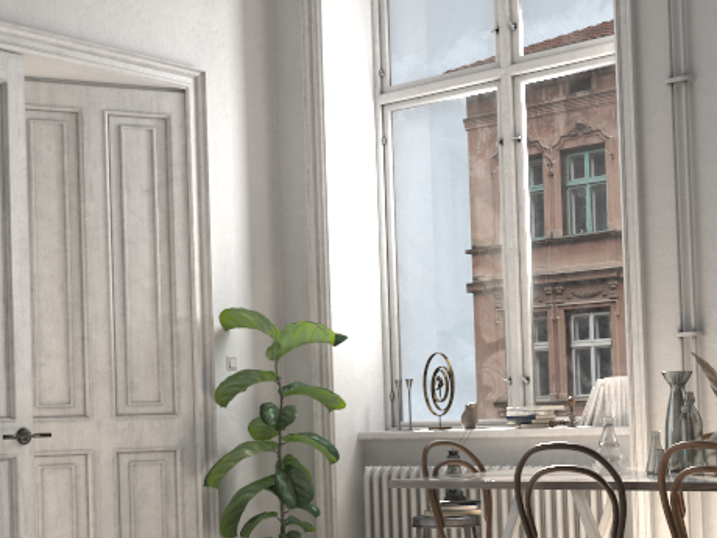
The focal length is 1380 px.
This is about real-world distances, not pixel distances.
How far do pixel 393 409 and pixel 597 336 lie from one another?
136cm

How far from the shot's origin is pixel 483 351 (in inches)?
302

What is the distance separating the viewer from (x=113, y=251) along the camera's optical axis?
721cm

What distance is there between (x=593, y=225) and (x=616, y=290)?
370mm

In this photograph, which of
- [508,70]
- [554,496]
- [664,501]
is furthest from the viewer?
[508,70]

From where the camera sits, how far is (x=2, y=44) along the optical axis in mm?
6522

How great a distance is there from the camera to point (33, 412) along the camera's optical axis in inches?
272

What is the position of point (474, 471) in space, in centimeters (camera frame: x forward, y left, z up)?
(584, -49, -86)

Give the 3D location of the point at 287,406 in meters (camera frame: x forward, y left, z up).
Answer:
(7.16, 0.37, -0.71)

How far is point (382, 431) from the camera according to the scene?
7.95 m

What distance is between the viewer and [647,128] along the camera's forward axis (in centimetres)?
659

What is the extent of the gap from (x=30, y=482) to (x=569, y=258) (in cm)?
302

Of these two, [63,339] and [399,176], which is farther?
[399,176]

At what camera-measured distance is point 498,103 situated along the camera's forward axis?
303 inches

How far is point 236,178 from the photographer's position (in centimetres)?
773

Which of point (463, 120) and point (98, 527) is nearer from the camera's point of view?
point (98, 527)

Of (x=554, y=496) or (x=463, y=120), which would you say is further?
(x=463, y=120)

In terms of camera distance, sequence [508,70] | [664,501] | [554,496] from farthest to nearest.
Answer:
[508,70] → [554,496] → [664,501]

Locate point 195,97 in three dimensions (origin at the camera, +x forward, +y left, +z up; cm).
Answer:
(753, 88, 92)

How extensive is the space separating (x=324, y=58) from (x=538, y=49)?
46.5 inches

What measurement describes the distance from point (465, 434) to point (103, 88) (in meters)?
2.64

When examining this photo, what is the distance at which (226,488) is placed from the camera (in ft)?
24.4

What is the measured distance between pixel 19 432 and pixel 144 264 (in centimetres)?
129
